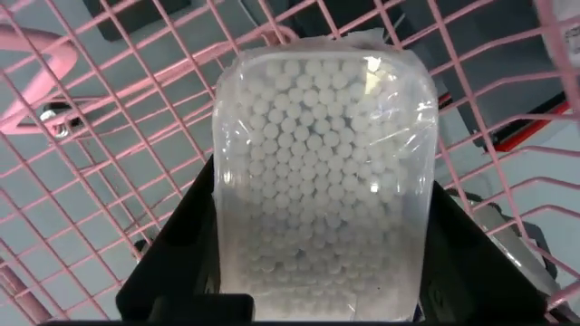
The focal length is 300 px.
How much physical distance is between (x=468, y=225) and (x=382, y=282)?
0.03 m

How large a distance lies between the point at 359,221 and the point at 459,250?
0.102 feet

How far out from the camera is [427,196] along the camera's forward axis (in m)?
0.09

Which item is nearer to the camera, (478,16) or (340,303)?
(340,303)

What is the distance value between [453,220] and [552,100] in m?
0.25

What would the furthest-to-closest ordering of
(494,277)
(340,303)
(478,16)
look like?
(478,16), (340,303), (494,277)

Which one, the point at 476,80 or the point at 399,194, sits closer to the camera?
the point at 399,194

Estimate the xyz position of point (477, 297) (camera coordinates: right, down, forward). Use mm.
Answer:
(46, 31, 71)

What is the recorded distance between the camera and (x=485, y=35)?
0.24 meters

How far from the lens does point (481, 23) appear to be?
0.24m

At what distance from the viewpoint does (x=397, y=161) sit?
98mm

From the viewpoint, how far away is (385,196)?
3.89 inches

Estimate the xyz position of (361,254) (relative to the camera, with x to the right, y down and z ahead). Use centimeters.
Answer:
(2.6, 2.9, 10.2)

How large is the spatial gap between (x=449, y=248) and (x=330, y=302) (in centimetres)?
4.5

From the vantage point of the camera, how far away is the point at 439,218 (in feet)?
0.31

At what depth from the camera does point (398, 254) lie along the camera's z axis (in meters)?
0.10

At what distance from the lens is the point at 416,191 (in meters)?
0.10

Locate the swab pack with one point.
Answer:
(323, 155)
